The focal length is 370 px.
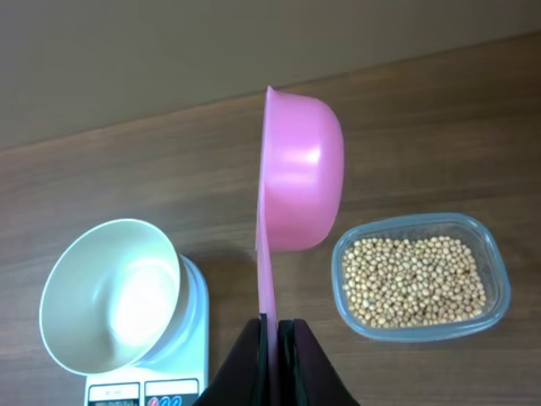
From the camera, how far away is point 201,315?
44.0cm

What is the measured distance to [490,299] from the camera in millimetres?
341

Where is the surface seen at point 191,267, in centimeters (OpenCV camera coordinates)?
(-10.1, 8.3, 46.9)

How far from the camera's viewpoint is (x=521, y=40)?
52.5 cm

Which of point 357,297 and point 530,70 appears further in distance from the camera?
point 530,70

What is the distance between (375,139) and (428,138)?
70mm

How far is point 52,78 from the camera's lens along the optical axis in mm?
561

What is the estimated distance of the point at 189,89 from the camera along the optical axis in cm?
59.7

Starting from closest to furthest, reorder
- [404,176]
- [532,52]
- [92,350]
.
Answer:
[92,350] < [404,176] < [532,52]

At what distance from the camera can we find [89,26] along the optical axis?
487mm

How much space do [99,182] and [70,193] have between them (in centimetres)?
5.5

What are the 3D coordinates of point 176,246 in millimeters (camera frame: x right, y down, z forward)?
(-132, 61, 517)

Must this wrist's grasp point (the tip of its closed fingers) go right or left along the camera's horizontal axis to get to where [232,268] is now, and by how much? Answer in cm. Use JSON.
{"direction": "left", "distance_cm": 5.1}

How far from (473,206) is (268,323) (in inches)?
16.96

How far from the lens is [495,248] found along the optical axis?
13.38 inches

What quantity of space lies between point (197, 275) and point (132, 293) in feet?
0.273

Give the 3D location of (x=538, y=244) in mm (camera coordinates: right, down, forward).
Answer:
(301, 46, 401)

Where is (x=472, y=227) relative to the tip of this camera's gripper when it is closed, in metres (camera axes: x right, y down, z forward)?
(0.199, -0.011, 0.262)

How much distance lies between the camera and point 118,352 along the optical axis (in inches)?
16.58

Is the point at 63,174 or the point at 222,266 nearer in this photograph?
the point at 222,266

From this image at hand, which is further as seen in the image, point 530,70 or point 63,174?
point 63,174

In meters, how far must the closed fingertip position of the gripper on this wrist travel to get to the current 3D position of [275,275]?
0.372

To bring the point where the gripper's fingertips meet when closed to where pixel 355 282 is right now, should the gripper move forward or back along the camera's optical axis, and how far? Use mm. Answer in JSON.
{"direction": "forward", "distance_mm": 275}

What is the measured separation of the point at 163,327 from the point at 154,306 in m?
0.092

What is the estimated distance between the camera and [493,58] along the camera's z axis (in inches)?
20.60

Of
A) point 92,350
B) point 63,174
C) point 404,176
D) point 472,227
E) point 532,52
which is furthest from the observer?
point 63,174

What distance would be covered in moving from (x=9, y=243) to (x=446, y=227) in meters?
0.647
